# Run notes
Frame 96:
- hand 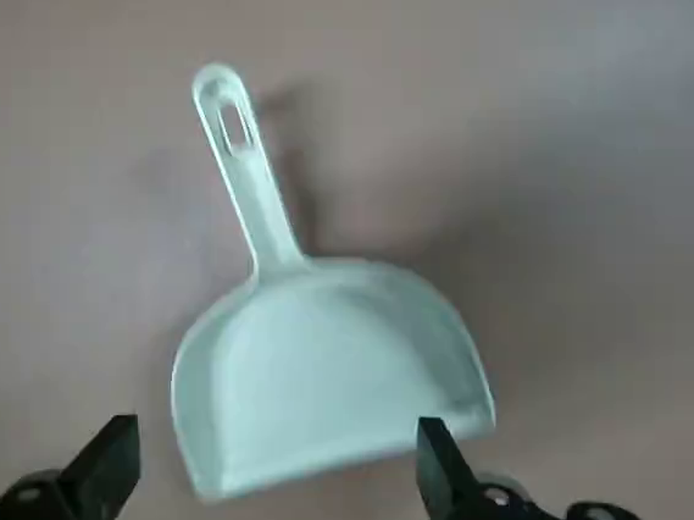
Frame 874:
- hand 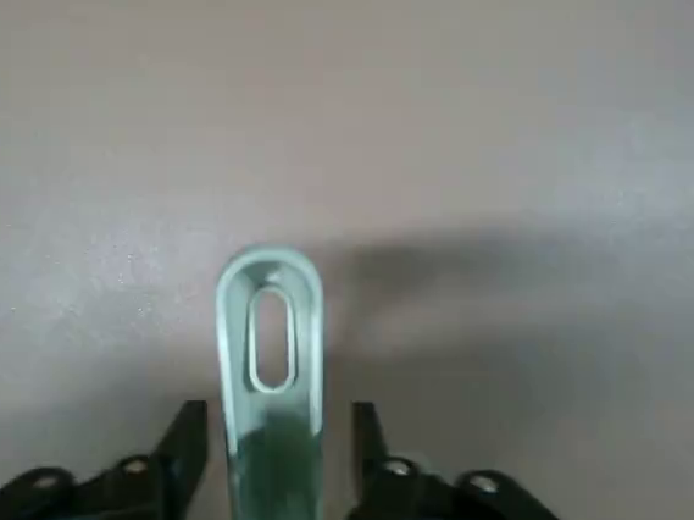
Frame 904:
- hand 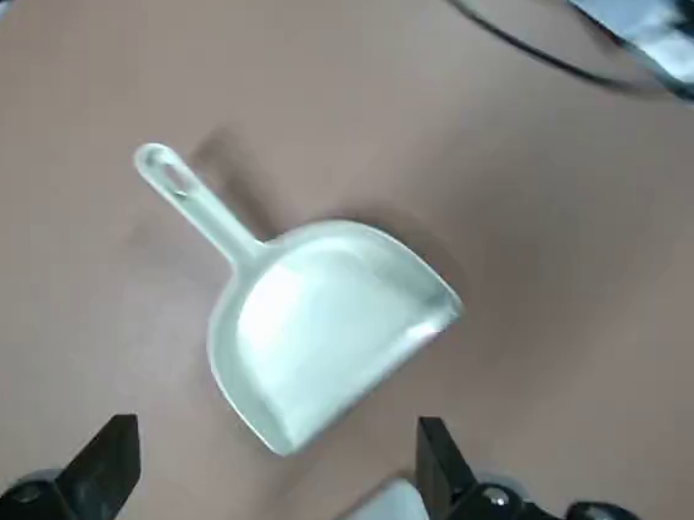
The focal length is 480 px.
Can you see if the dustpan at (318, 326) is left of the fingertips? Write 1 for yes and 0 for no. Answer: 0
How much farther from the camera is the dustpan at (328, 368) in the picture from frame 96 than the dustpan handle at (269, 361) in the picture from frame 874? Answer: 150 mm
